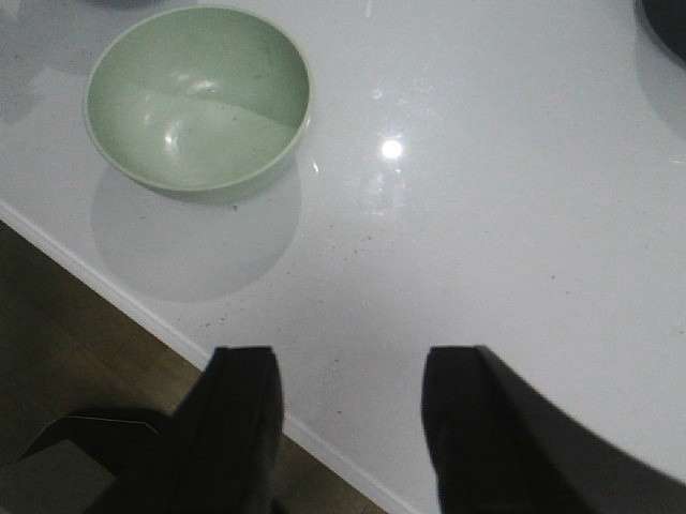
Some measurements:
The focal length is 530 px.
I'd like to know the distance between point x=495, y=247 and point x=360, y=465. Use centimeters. 15.8
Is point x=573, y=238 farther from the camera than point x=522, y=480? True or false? True
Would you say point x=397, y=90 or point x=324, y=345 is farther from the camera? point x=397, y=90
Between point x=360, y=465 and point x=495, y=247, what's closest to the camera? point x=360, y=465
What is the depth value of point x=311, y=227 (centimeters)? 34.5
